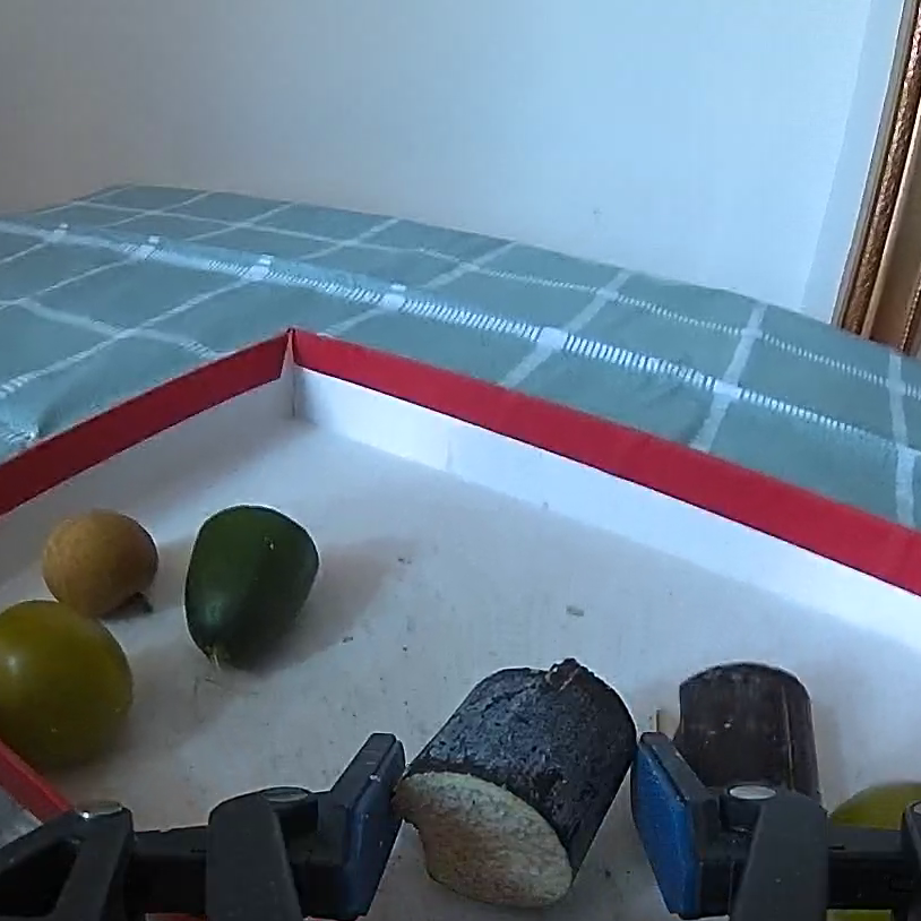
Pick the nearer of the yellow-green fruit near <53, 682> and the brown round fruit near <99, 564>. the yellow-green fruit
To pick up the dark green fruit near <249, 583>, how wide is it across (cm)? about 3.0 centimetres
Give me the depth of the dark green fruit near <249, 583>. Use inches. about 7.5 inches
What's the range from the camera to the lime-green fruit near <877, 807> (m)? about 0.149 metres
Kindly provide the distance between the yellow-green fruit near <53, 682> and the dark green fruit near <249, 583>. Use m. about 0.054 metres
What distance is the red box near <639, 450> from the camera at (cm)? about 25.9 centimetres
